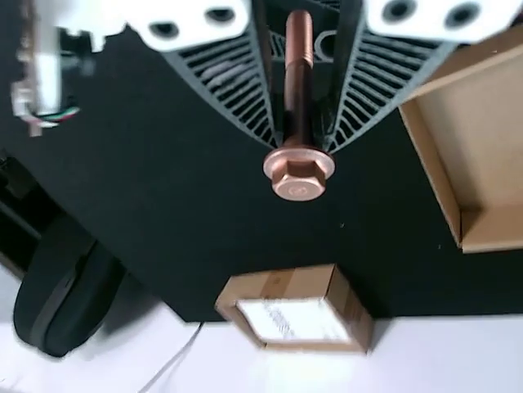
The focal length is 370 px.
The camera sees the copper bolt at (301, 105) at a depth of 4.7 inches.
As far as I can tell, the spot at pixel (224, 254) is 23.2 inches from the camera.
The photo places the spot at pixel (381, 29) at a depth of 2.9 inches.
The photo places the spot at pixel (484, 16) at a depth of 2.7 inches.
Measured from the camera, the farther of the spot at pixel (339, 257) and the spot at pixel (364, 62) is the spot at pixel (339, 257).
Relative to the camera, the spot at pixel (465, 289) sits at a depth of 18.5 inches.
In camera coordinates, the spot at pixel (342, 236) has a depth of 18.4 inches.
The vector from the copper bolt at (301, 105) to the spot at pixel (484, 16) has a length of 2.3 inches.
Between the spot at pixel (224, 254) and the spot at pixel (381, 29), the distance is 21.2 inches.
